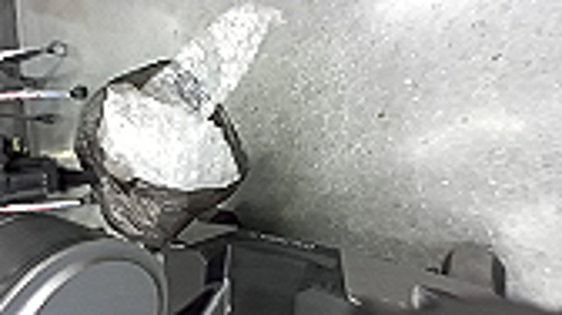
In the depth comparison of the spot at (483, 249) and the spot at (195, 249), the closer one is the spot at (483, 249).
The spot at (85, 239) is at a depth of 0.23m.
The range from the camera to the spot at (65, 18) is 1.53m.
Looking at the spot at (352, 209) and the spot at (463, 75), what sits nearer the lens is the spot at (463, 75).
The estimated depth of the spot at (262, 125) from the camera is 0.77m.
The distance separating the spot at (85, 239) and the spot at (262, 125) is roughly 0.57m.
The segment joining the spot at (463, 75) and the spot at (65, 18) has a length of 1.82m.
